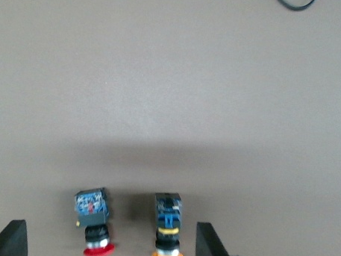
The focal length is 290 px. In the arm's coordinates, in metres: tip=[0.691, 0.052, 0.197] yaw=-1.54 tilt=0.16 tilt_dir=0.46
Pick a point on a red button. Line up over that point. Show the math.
Red button: at (94, 222)
Going straight down, the gripper lands at: (134, 175)
Gap right in the image ≈ -0.048 m
Gap up in the image ≈ -0.053 m
Image right, in the arm's axes = (cos(yaw), sin(yaw)) = (cos(-1.54), sin(-1.54)) = (0.031, -1.000)
Image up, in the arm's axes = (-sin(yaw), cos(yaw)) = (1.000, 0.031)
Move = gap right × image right + gap up × image up = -0.048 × (0.031, -1.000) + (-0.053) × (1.000, 0.031) = (-0.054, 0.046) m
New position = tip + move = (0.691, 0.052) + (-0.054, 0.046) = (0.637, 0.098) m
Distance to move = √((-0.054)² + 0.046²) = 0.071 m
Already lined up (within 0.02 m)? 0.071 ≥ 0.02, so no
